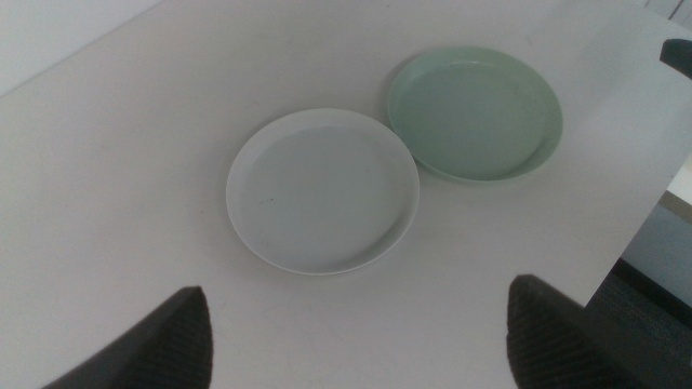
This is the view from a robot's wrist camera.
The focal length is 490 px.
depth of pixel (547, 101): 56.8 centimetres.
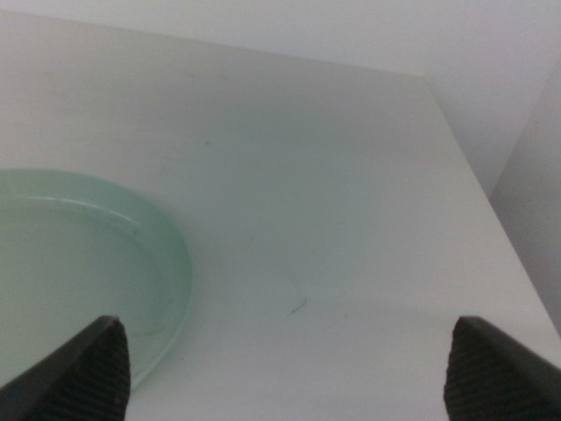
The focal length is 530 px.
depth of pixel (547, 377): 9.1 centimetres.
